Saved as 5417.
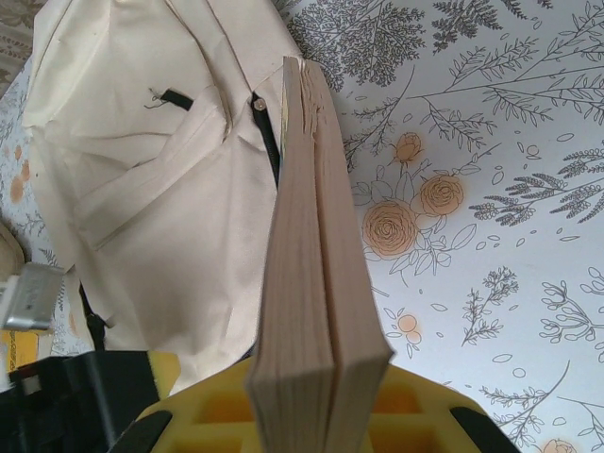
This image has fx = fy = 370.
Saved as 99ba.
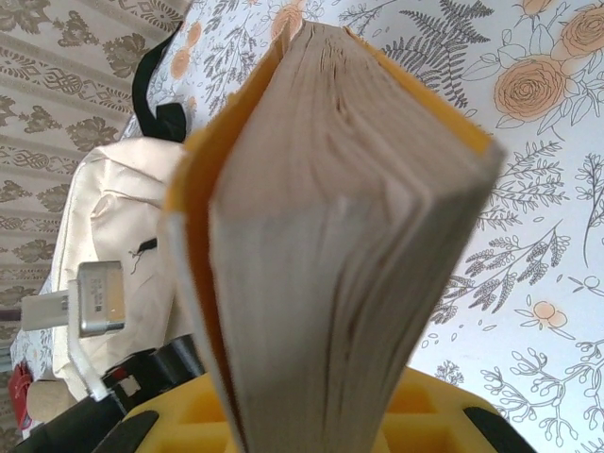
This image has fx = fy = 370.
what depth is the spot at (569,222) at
Along the camera's viewing axis, the spot at (569,222) is 21.4 cm out.
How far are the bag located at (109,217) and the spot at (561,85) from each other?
The direct distance between the bag located at (109,217) and the spot at (561,85) works out to 43.6 cm.
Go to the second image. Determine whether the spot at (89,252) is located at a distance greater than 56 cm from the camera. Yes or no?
No
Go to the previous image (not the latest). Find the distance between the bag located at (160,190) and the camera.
The camera depth at the bag located at (160,190) is 33.3 cm.
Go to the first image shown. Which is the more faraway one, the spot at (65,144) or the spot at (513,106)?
Between the spot at (65,144) and the spot at (513,106), the greater distance from the camera belongs to the spot at (65,144).
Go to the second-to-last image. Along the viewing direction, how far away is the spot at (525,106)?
The depth of the spot at (525,106) is 21.5 cm.
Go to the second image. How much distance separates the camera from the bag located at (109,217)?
The z-distance from the camera to the bag located at (109,217) is 42.0 cm.
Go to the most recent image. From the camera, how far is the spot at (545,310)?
The spot at (545,310) is at a depth of 21.8 cm.
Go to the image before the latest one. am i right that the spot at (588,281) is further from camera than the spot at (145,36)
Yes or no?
No
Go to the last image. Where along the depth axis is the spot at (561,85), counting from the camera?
The z-distance from the camera to the spot at (561,85) is 22.1 cm.
